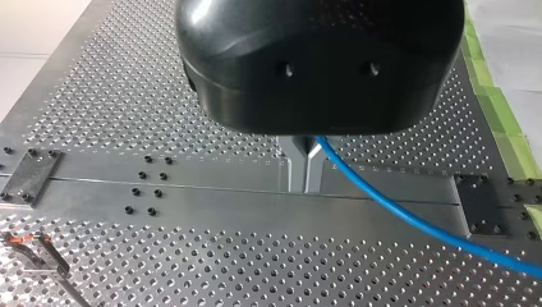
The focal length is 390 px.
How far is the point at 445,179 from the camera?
56.3cm

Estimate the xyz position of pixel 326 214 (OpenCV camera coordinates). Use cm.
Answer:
(6.9, 6.5, 52.2)

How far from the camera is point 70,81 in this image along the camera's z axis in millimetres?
693

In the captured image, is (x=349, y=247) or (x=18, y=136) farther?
(x=18, y=136)

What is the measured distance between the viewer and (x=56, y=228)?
50.2 centimetres

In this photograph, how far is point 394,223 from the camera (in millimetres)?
515

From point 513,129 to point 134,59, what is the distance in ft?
2.217

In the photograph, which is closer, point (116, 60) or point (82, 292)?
point (82, 292)

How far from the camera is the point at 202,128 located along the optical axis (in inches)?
24.52

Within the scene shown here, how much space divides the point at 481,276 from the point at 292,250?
22.9cm

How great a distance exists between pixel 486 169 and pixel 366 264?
9.95 inches

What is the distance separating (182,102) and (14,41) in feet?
4.268

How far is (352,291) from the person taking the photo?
1.494ft

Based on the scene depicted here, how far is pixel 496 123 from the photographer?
0.641m

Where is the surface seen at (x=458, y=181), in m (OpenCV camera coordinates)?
(0.261, 0.022, 0.556)

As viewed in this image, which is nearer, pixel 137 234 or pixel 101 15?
pixel 137 234

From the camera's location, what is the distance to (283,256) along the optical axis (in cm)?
48.1

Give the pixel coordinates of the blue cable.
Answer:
[396, 211]
